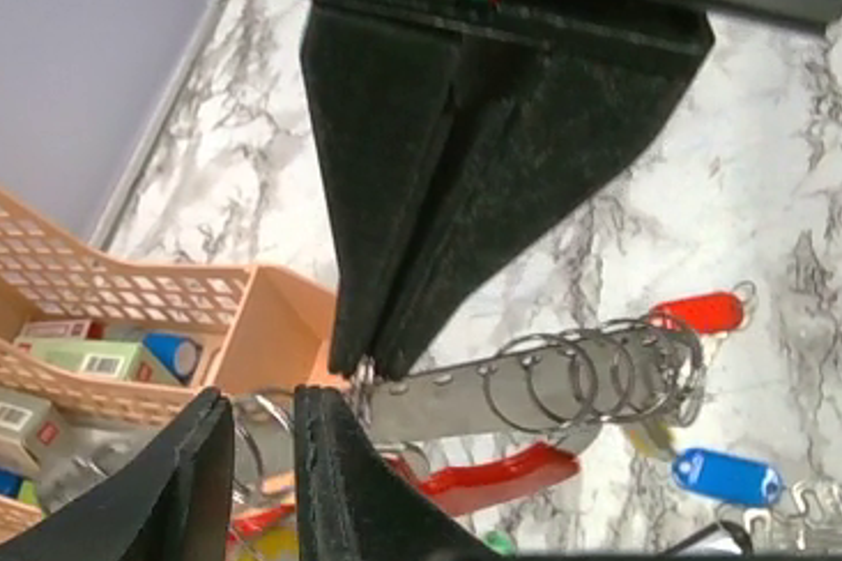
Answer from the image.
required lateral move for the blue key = right
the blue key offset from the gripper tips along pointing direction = 122 mm
